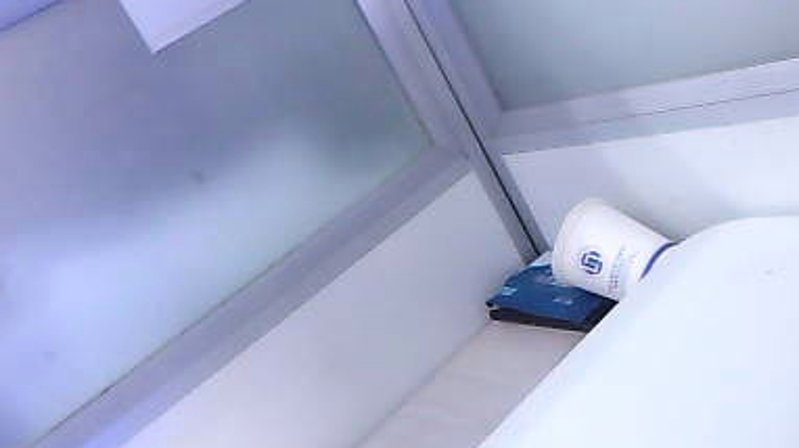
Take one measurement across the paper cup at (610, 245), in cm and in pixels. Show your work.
Physical span ~ 6.5 cm
Endpoints: (586, 290), (626, 217)
Apparent span = sqrt((626 - 586)**2 + (290 - 217)**2) = 83 px
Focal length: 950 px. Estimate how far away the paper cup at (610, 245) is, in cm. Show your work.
Depth = focal length * physical span / apparent span = 950 * 6.5 / 83 = 74.4 cm
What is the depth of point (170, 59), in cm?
69.1
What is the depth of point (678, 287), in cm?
64.4
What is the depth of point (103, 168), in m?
0.670
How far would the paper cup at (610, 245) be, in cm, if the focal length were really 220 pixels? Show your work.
Depth = focal length * physical span / apparent span = 220 * 6.5 / 83 = 17.2 cm
